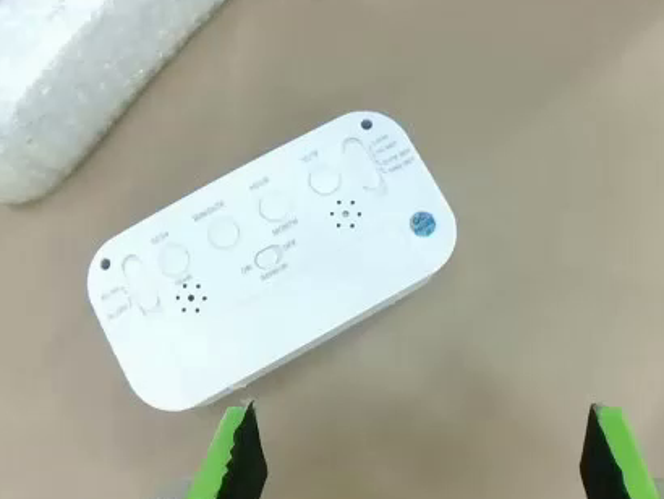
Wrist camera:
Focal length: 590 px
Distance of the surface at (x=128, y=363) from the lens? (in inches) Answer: Approximately 8.0 in.
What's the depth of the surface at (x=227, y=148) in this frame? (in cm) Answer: 26.7 cm.
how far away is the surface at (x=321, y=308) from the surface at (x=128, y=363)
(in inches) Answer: About 2.9 in apart.
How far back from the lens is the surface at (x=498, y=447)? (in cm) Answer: Approximately 24.4 cm.
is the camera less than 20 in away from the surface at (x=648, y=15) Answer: Yep.
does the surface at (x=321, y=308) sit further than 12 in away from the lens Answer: Nope.
